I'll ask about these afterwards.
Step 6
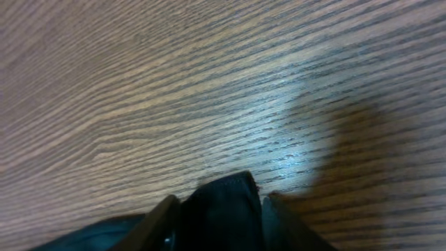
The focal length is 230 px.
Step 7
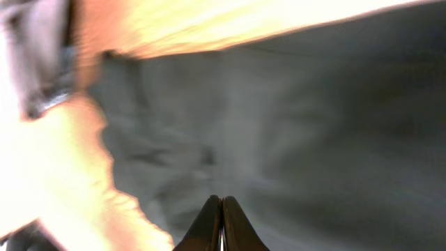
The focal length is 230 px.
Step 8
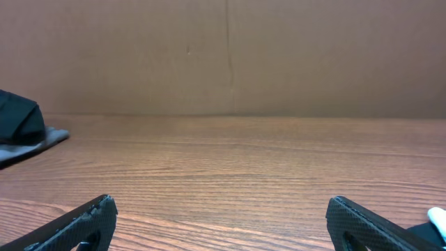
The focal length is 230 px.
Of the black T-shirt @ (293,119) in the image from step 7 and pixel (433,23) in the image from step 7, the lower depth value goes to pixel (433,23) in the image from step 7.
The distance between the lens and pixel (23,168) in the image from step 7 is 685 millimetres.
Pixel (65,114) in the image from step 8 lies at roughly 772 millimetres from the camera.
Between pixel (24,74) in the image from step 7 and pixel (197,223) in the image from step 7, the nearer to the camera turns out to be pixel (197,223) in the image from step 7.
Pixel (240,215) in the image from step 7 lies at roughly 72 millimetres from the camera.
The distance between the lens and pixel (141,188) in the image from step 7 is 276 millimetres.
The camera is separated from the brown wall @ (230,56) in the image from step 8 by 554 millimetres.
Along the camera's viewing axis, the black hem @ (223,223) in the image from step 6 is 107 millimetres out.
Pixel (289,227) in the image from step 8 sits 299 millimetres from the camera.
